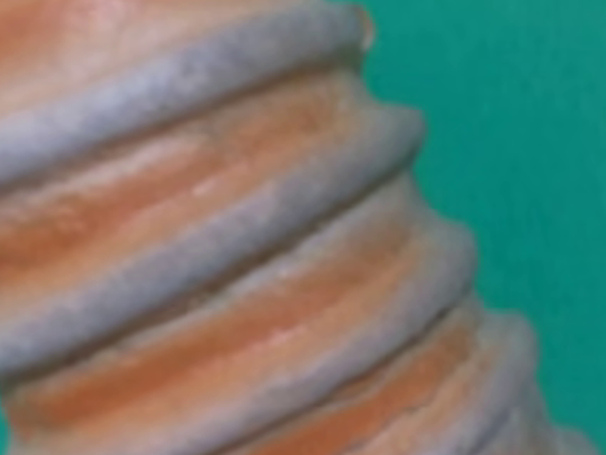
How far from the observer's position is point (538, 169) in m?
0.154

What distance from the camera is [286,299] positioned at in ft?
0.273

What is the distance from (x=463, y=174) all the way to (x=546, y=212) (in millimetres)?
16

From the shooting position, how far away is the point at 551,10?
5.93 inches

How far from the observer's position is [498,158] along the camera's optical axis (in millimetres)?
152

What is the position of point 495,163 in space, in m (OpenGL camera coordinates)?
(0.031, 0.010, -0.152)

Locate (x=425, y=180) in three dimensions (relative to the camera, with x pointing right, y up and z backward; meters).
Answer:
(0.020, 0.007, -0.150)

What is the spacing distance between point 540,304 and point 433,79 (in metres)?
0.042

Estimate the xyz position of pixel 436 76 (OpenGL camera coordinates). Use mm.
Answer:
(21, 23, -148)

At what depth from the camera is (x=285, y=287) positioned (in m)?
0.083

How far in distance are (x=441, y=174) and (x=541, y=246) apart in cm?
2.2

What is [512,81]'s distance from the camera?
151 millimetres

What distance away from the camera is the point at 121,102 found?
7.9 cm

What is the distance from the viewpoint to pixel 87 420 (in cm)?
8.4

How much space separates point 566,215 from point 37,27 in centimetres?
10.0

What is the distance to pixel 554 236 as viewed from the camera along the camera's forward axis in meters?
0.156

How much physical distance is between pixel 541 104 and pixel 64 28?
0.091 meters

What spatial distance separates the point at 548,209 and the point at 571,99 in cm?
1.8
